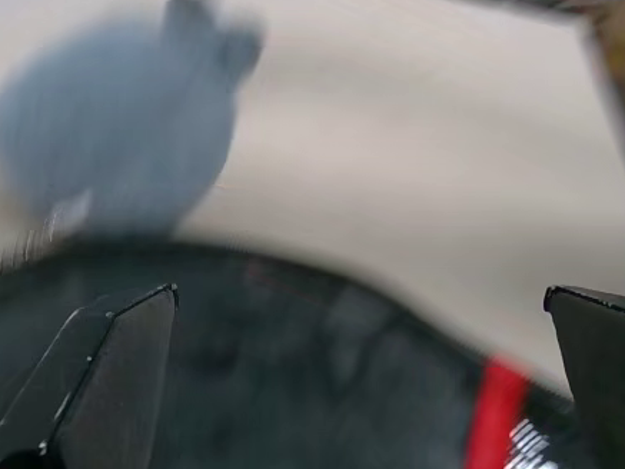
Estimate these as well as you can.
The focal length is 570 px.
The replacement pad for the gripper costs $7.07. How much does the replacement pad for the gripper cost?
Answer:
$7.07
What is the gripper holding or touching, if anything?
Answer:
Nothing that can be clearly seen.
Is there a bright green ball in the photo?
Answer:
No, there isn't.
Does the point at 116,270 appear deeper in the image than the point at 133,192? Return a boolean.
Answer:
false
Can you tell how far the spot @ 288,381 is from the camera? Roughly is fine.
Answer:
177 mm
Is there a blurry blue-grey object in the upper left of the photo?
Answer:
Yes, there is a blurry blue-grey object in the upper left.
